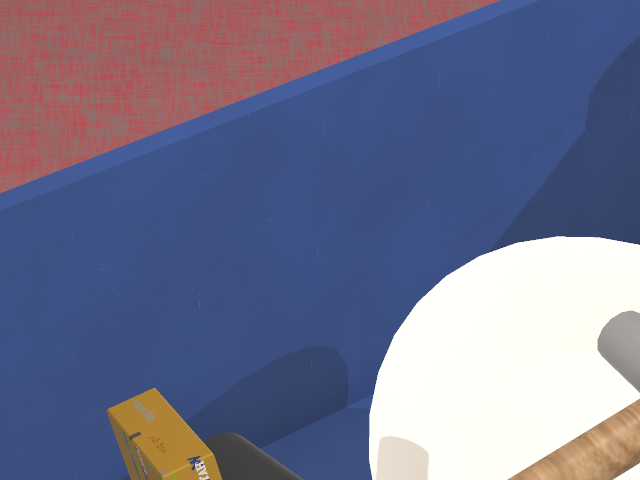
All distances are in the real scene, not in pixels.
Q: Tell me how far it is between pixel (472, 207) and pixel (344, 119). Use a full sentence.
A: Measured in 3D, the distance from pixel (472, 207) to pixel (344, 119) is 0.13 metres.
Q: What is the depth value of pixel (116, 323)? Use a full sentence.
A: The distance from the camera to pixel (116, 323) is 1.17 metres.
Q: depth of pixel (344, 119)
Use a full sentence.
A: The estimated depth of pixel (344, 119) from the camera is 1.20 metres.
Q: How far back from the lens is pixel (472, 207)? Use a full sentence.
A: Pixel (472, 207) appears at a camera distance of 1.31 metres.
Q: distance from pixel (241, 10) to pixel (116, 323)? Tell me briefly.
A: Straight-line distance, pixel (241, 10) to pixel (116, 323): 1.73 metres.
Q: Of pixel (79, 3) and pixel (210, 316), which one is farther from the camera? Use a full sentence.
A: Given pixel (210, 316) and pixel (79, 3), the farther one from the lens is pixel (79, 3).
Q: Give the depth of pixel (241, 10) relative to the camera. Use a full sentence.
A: The photo places pixel (241, 10) at a depth of 2.88 metres.
